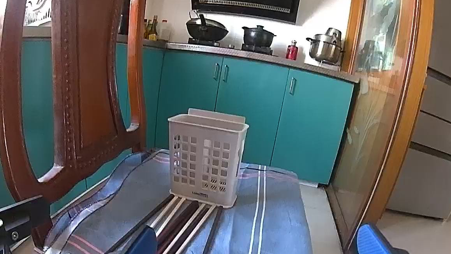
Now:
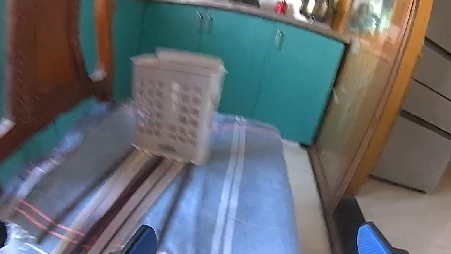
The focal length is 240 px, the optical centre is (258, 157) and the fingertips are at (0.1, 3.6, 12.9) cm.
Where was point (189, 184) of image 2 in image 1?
[221, 224]
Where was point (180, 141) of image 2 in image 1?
[212, 189]
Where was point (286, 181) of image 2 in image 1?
[304, 219]
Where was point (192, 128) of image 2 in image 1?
[222, 177]
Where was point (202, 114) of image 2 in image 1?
[230, 165]
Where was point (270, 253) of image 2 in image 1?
out of view
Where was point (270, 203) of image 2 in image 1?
[291, 238]
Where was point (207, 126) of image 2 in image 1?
[234, 175]
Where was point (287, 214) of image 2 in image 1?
[305, 247]
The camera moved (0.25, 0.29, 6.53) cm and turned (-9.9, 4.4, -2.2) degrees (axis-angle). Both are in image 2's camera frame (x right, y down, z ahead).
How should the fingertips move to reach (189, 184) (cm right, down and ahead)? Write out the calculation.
Match in image 1: (221, 224)
Lens distortion: small
Corrected for the turn = (221, 224) rotated by (9.9, -4.4, 2.2) degrees = (202, 180)
Shift in x = 202 − 189 = 13 px
Pixels from centre = 202 − 258 = -56 px
Depth = (focal length × move right − pixels from centre × move ahead) / shift = (240 × 0.25 − (-56) × 6.53) / 13 = (60 − (-365.68)) / 13 = 425.68 / 13 = 32.7 cm
Right of the camera ≈ -9.7 cm
Down from the camera ≈ 3.8 cm
From the fingertips = (right, down, depth) − fingertips = (-9.7, 3.8, 32.7) − (0.1, 3.6, 12.9) = (-9.8, 0.2, 19.8) cm
If I closed now, would that point be between the fingertips? no
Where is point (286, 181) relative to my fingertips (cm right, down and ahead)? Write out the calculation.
Match in image 1: (304, 219)
Lens distortion: small
Corrected for the turn = (304, 219) rotated by (9.9, -4.4, 2.2) degrees = (283, 177)
Shift in y = 177 − 181 = -4 px, too small to triangulate
Estimated depth ≈ 37.0 cm
Right of the camera ≈ 4.5 cm
Down from the camera ≈ 3.6 cm
From the fingertips = (right, down, depth) − fingertips = (4.5, 3.6, 37.0) − (0.1, 3.6, 12.9) = (4.4, 0.0, 24.1) cm
If I closed now, would that point be between the fingertips? no
